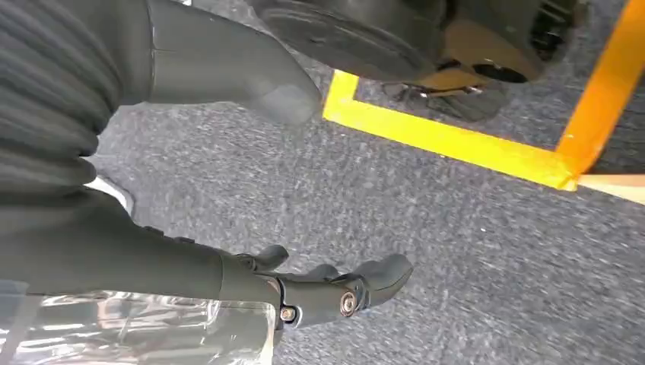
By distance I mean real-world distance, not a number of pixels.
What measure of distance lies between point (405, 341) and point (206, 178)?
672 mm

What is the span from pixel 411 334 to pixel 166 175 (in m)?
0.83

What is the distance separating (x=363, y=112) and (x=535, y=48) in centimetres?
49.3

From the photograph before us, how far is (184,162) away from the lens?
3.236 feet

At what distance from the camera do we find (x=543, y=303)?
0.60m

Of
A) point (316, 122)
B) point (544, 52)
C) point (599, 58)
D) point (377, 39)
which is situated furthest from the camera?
point (316, 122)

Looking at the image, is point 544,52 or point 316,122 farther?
point 316,122

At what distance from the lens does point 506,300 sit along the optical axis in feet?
2.06

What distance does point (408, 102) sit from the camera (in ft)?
2.27

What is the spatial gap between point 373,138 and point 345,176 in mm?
108

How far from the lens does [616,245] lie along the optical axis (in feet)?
1.81

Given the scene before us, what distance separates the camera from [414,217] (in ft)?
2.29

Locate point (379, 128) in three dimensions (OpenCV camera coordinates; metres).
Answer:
(0.124, -0.124, 0.719)

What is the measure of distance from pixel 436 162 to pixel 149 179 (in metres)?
0.88

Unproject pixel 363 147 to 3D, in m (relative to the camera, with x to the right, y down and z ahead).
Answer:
(0.092, -0.083, 0.738)

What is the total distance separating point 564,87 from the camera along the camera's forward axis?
56.9 cm

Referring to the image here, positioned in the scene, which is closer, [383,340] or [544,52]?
[544,52]

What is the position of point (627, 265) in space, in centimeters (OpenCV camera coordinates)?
(51.2, 13.5, 54.7)

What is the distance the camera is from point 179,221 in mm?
1007

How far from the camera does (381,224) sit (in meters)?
0.73

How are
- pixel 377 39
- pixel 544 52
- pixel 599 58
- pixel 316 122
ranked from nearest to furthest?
pixel 377 39, pixel 544 52, pixel 599 58, pixel 316 122

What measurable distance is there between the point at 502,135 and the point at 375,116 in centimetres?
25.3

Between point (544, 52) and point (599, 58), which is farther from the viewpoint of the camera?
point (599, 58)
